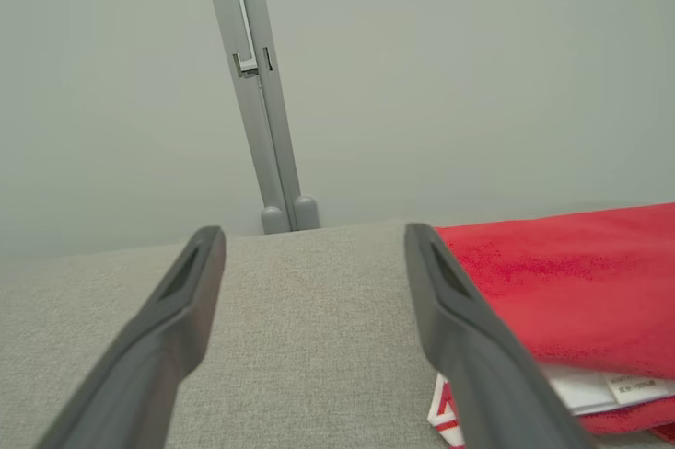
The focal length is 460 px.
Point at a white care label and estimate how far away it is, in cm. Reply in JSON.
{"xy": [634, 389], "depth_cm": 21.4}
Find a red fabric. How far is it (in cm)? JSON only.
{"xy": [659, 290], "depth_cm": 23.3}
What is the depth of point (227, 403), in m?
0.280
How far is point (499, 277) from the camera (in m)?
0.271
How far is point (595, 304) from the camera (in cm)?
23.5
